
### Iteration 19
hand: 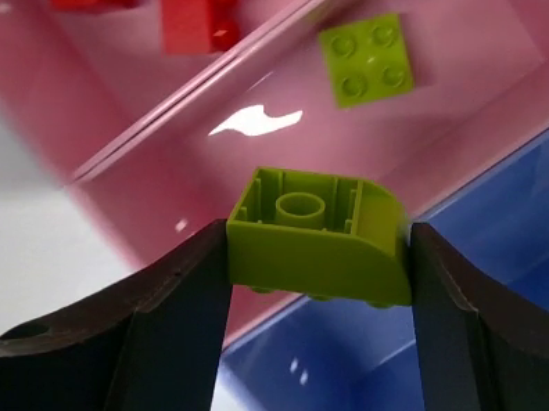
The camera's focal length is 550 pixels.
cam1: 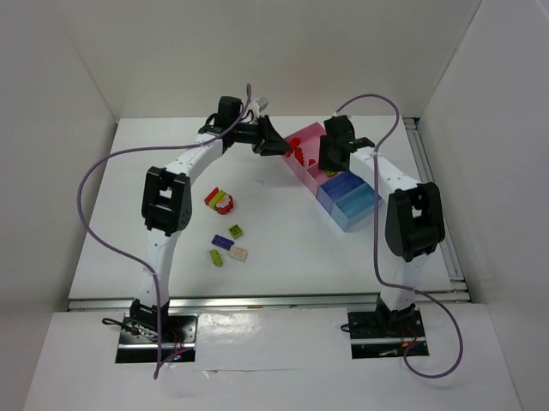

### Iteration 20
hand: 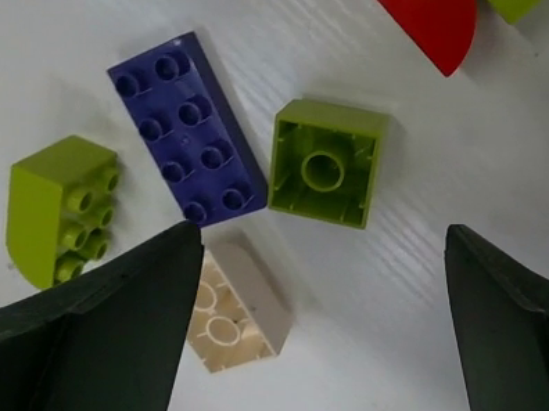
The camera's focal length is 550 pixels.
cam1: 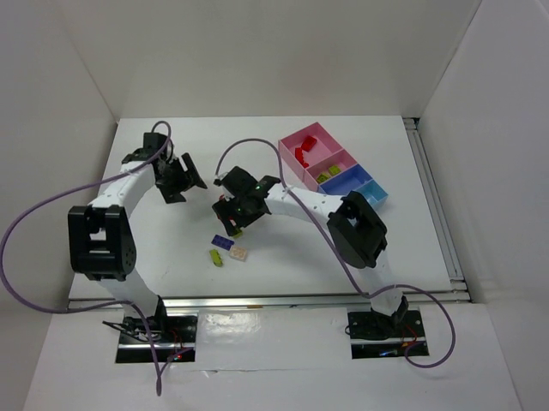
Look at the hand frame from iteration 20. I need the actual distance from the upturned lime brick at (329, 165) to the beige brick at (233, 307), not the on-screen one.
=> ~66 mm
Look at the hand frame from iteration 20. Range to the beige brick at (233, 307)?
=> ~199 mm
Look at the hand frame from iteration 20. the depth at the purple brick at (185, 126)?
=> ~180 mm
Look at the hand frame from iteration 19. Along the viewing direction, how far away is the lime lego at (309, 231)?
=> ~130 mm
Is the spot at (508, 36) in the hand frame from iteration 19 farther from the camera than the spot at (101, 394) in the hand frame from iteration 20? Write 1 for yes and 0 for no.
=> 1
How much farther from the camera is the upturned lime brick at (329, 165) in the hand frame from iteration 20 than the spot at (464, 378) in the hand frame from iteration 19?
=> 86 mm
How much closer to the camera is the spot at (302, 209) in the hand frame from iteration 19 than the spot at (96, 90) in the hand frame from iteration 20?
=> 53 mm
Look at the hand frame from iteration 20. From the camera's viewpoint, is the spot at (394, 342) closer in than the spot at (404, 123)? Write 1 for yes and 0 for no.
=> 0
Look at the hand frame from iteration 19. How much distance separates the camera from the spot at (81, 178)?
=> ~181 mm
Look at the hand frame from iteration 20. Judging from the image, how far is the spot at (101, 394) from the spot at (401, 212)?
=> ~116 mm
